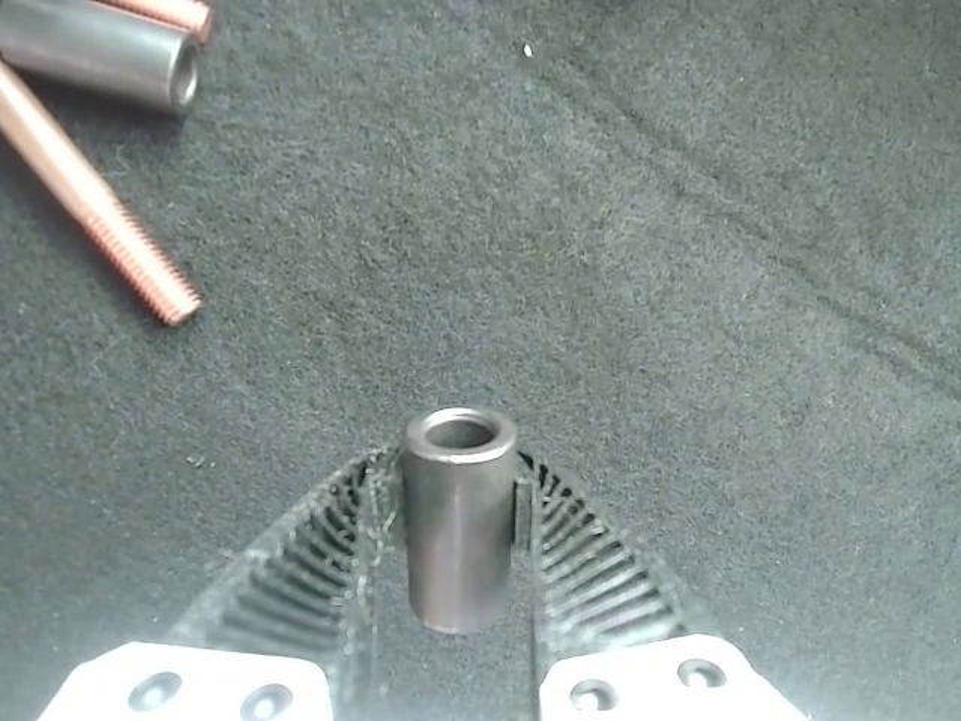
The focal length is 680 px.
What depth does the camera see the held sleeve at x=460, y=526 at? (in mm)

118

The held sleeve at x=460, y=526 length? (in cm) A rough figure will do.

4

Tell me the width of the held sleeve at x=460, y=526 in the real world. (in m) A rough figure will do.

0.02

